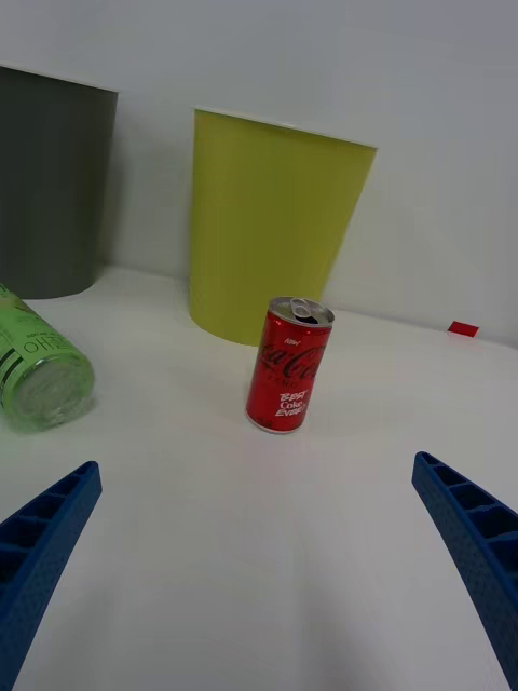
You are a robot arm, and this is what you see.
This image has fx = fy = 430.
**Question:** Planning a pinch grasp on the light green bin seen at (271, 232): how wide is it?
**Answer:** 6.6 inches.

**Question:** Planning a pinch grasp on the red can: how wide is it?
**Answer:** 2.0 inches.

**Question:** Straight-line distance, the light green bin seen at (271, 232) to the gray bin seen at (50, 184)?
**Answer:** 9.1 inches.

